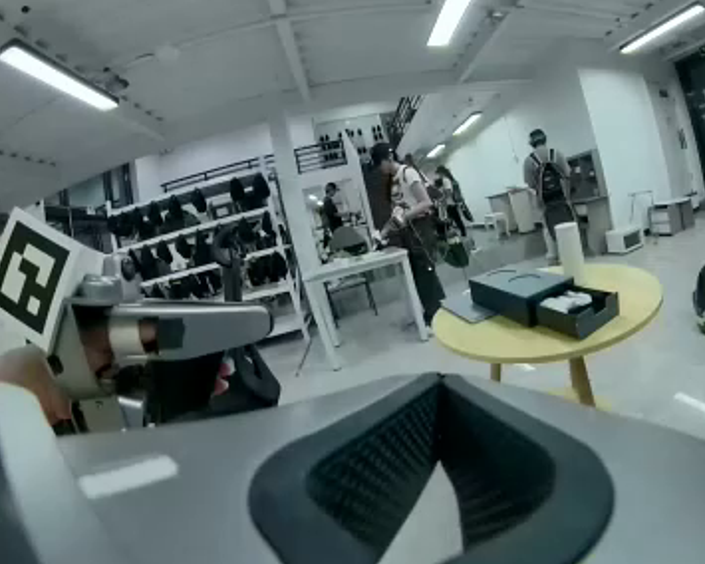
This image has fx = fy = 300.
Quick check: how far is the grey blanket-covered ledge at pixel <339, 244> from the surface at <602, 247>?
I can't see the grey blanket-covered ledge here.
How far off is the surface at <513, 491> from whoever took this picture?
That's 0.07 meters.
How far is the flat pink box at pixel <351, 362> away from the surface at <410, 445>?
I don't see the flat pink box anywhere in the frame.
Point to any box.
<549, 302>
